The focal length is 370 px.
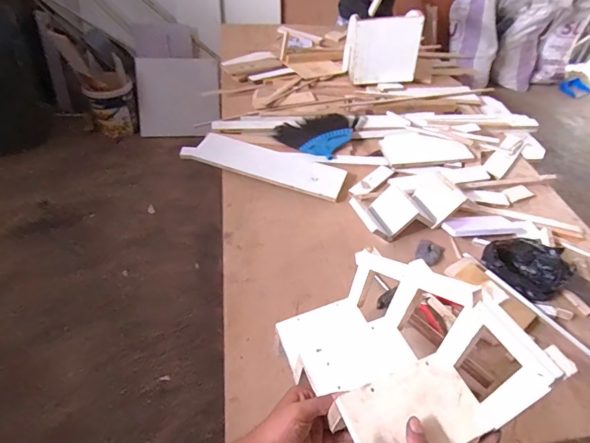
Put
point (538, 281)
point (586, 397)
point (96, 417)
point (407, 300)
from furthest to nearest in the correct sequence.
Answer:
point (96, 417) > point (538, 281) > point (586, 397) > point (407, 300)

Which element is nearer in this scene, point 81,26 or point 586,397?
point 586,397

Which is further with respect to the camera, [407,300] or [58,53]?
[58,53]

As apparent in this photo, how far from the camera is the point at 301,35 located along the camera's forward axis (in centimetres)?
188.8

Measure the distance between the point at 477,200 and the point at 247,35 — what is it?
1371mm

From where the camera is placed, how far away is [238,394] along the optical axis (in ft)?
2.631

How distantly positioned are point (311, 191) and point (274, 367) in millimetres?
568

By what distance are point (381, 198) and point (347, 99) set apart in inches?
24.44

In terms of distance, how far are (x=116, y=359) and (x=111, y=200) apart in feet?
2.991

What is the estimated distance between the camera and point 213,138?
129.7 centimetres

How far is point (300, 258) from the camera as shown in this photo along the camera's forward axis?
104.5 centimetres

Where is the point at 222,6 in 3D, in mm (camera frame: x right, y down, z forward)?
(-453, -1342, 2320)

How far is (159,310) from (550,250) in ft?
4.844

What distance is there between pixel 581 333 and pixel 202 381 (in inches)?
50.96

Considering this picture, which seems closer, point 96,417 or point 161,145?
point 96,417

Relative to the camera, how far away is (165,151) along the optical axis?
2174 mm

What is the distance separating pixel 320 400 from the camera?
1.503ft

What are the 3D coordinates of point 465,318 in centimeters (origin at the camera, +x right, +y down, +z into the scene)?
(18.7, 10.6, 40.6)

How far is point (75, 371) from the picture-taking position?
1.416 m

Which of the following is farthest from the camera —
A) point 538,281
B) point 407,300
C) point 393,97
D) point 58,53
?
point 58,53

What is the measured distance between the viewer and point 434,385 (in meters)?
0.430

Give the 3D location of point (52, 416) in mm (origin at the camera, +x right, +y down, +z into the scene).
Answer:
(-857, 688, 1311)

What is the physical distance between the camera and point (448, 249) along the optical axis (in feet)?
3.592
